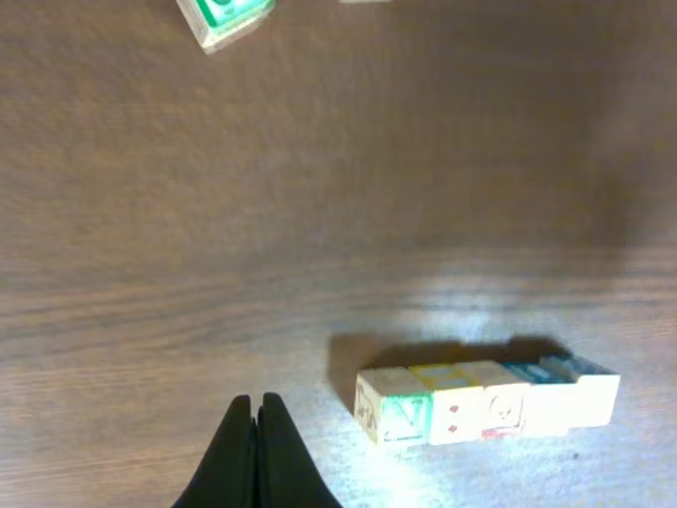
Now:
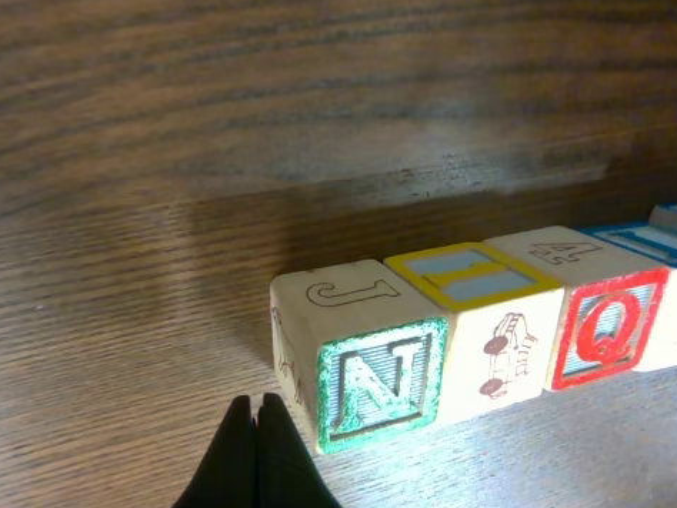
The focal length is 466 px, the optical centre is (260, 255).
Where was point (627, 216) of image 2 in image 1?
[529, 359]
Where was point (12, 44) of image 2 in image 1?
[283, 276]
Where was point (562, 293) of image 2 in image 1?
[482, 389]
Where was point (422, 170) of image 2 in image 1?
[425, 330]
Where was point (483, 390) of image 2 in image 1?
[449, 430]
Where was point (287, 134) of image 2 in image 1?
[371, 312]
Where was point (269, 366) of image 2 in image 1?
[351, 414]
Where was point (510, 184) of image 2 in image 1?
[466, 339]
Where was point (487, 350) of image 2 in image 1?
[450, 410]
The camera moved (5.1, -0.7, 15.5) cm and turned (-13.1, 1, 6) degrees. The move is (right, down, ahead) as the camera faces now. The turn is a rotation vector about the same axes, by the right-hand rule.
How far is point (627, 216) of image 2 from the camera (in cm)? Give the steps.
Same point in image 1: (529, 359)
Lens distortion: small
With the camera's turn undone = (529, 359) rotated by (13.1, -1, -6) degrees = (517, 223)
Parallax in x = 517 − 627 = -110 px
Pixels from centre = 517 − 260 = 257 px
Depth = (focal length × move right − pixels from centre × move ahead) ÷ parallax = (466 × 5.1 − 257 × 15.5) ÷ (-110) = (2376.6 − 3983.5) ÷ (-110) = -1606.9 ÷ (-110) = 14.6 cm
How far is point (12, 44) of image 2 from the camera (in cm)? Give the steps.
Same point in image 1: (283, 276)
Lens distortion: small
With the camera's turn undone = (283, 276) rotated by (13.1, -1, -6) degrees = (272, 167)
Parallax in x = 272 − 12 = 260 px
Pixels from centre = 272 − 260 = 12 px
Depth = (focal length × move right − pixels from centre × move ahead) ÷ parallax = (466 × 5.1 − 12 × 15.5) ÷ 260 = (2376.6 − 186) ÷ 260 = 2190.6 ÷ 260 = 8.4 cm
